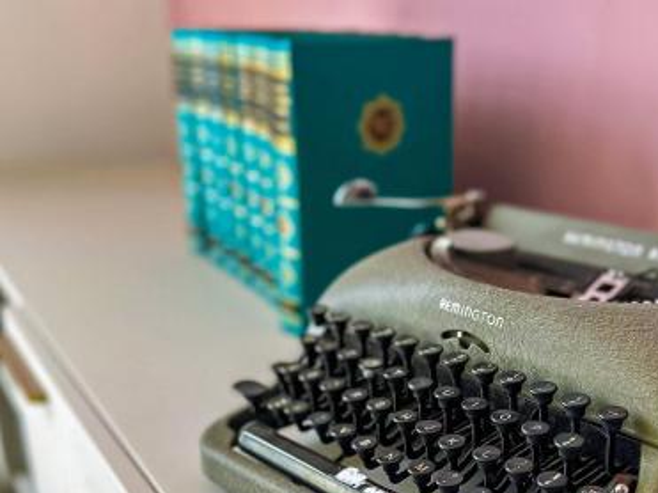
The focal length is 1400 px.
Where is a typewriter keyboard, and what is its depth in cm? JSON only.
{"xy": [447, 449], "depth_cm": 71.5}
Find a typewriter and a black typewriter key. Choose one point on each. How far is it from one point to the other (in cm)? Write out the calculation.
Typewriter: at (541, 415), depth ~ 71.3 cm
Black typewriter key: at (611, 431), depth ~ 68.5 cm
Offset in the image plane ~ 3.3 cm
Depth offset = 71.3 - 68.5 = 2.8 cm
Total distance = sqrt(offset in the image plane**2 + depth offset**2) = sqrt(3.3**2 + 2.8**2) = 4.3 cm
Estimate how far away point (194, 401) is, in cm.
92.0
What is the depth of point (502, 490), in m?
0.71
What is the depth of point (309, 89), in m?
1.00
